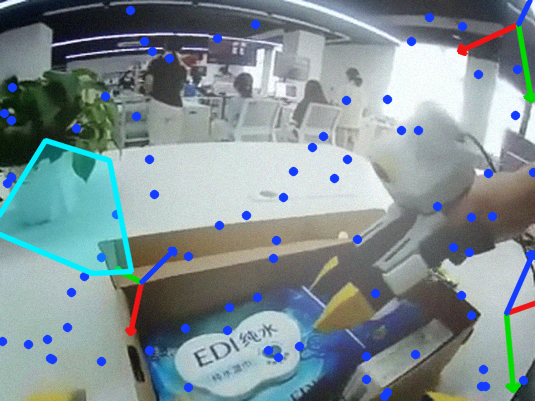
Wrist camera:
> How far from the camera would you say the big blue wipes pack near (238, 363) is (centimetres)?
Maybe 20.3 cm.
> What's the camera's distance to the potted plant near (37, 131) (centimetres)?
I'd estimate 36.0 cm.
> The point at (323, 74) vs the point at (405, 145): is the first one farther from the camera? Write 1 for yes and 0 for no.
1
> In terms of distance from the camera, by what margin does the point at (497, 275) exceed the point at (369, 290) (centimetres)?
That's about 28.3 cm.
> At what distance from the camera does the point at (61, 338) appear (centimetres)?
23.4 cm, roughly.
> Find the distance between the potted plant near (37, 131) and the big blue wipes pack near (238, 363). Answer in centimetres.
About 45.0 cm, straight-line.
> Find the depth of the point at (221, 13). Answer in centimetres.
About 480.8 cm from the camera.
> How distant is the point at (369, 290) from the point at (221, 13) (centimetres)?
About 597.4 cm.
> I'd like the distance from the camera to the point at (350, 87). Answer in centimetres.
336.9 cm or so.
